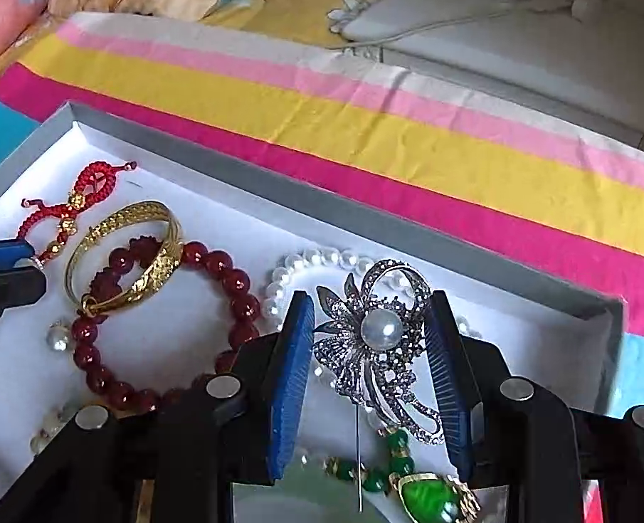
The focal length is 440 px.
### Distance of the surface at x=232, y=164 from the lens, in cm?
~17.2 cm

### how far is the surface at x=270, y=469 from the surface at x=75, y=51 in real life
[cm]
~39.0 cm

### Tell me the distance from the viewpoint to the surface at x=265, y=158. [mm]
~214 mm

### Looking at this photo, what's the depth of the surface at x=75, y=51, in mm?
~315 mm

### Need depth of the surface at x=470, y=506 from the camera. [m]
~0.112 m

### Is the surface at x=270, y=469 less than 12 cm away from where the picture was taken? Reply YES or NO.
YES

